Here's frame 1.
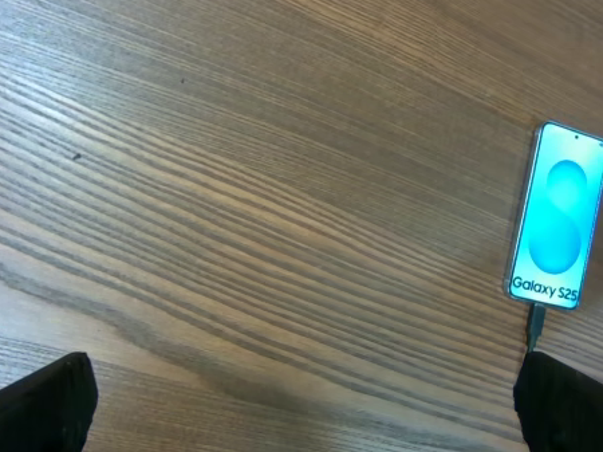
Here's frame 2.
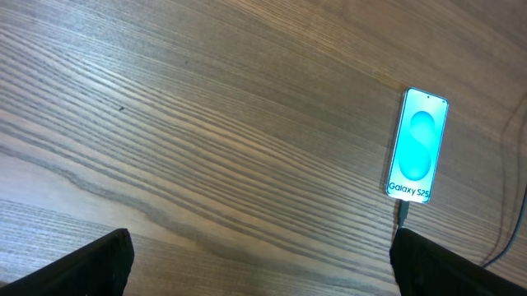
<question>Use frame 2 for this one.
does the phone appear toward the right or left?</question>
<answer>right</answer>
